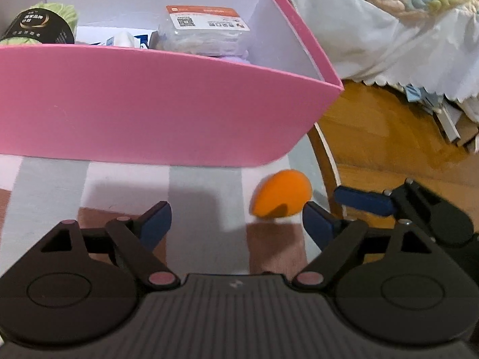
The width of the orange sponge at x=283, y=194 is 4.8 centimetres.
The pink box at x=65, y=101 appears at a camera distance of 12.2 centimetres.
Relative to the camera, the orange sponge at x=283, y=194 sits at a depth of 19.2 centimetres.
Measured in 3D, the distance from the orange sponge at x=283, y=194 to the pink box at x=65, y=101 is 16.7 centimetres.
